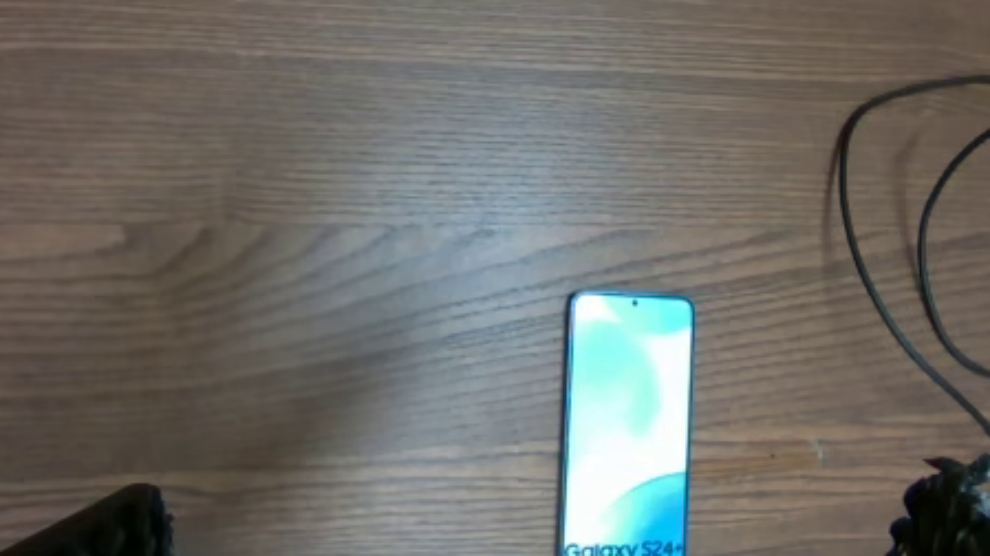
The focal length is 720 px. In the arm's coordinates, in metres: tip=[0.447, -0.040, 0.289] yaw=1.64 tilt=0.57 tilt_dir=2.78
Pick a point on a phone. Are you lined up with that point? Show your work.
Phone: pixel (629, 327)
Going straight down, the gripper lands at: (372, 365)
Error right in the image ≈ 0.141 m
Error up in the image ≈ 0.021 m
Image right, in the arm's axes = (cos(yaw), sin(yaw)) = (cos(1.64), sin(1.64)) = (-0.069, 0.998)
Image up, in the arm's axes = (-sin(yaw), cos(yaw)) = (-0.998, -0.069)
Move = error right · image right + error up · image up = 0.141 · (-0.069, 0.998) + 0.021 · (-0.998, -0.069) = (-0.031, 0.139) m
Target = tip + move = (0.447, -0.040) + (-0.031, 0.139) = (0.416, 0.099) m
Length of the move = √((-0.031)² + 0.139²) = 0.142 m
Lined up (within 0.02 m)? 0.142 ≥ 0.02, so no
